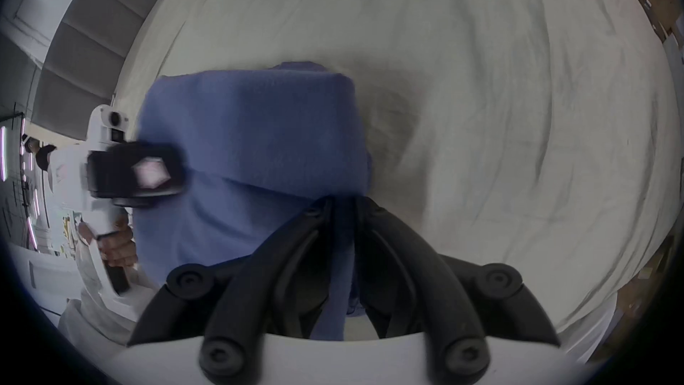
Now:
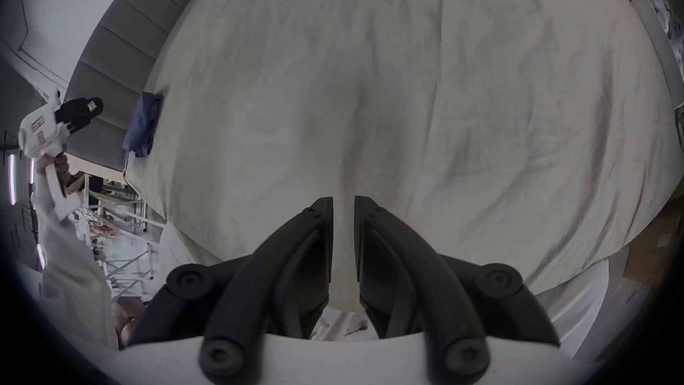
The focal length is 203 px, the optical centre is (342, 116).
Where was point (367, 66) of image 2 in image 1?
[465, 51]
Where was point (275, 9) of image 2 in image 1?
out of view
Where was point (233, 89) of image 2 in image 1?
[234, 56]
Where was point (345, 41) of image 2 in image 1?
[426, 7]
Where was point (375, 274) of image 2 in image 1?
on the gripper
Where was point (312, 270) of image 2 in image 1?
on the gripper
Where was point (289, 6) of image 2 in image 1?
out of view
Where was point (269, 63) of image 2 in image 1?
[295, 23]
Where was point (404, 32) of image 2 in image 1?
[506, 16]
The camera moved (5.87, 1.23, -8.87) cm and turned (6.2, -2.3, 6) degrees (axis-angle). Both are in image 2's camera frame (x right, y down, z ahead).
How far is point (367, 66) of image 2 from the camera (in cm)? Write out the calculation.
Match in image 1: (465, 51)
Lens distortion: too large to triangulate
Depth by eye ~ 21.0 cm
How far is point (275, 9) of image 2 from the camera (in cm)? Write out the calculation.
Match in image 1: out of view, so can't triangulate
Depth by eye ~ 31.4 cm
